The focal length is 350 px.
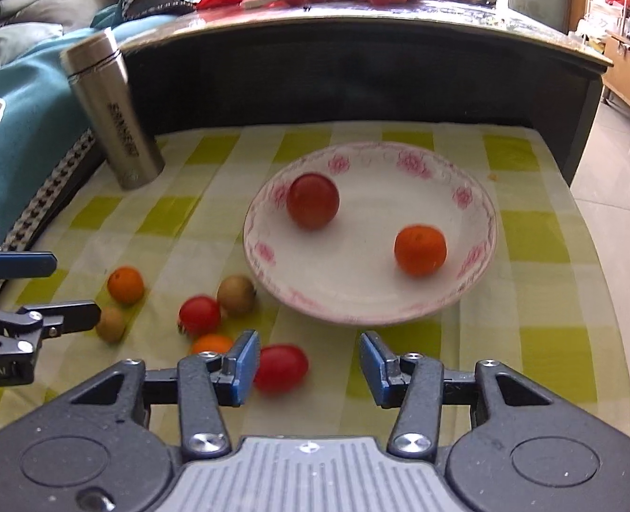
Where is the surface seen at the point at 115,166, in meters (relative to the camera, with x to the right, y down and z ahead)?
(-0.229, -0.103, 0.349)

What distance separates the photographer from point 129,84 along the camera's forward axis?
30.4 centimetres

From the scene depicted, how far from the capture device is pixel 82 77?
0.261 metres

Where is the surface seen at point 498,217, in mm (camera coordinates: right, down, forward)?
(155, -33, 268)

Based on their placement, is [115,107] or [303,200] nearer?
[303,200]

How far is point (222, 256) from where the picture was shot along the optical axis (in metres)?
0.284

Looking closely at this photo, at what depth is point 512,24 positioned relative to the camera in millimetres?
306

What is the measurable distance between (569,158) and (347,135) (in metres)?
0.288

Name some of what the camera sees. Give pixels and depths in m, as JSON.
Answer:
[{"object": "dark table", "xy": [353, 52], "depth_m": 0.321}, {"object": "small orange", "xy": [420, 249], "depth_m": 0.220}, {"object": "white plate", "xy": [478, 255], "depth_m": 0.215}, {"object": "oval red tomato", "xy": [281, 368], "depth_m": 0.192}, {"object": "cloth", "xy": [537, 231], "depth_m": 0.250}]

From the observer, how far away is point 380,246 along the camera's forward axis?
10.29 inches

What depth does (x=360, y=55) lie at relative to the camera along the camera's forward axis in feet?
1.059

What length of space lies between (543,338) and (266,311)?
0.639 feet

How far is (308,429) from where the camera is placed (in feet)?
0.612

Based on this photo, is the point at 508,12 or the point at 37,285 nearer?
the point at 37,285

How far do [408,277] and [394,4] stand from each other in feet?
1.204

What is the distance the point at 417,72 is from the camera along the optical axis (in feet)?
1.069

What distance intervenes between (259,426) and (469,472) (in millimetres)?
168

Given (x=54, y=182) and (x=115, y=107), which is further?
(x=54, y=182)
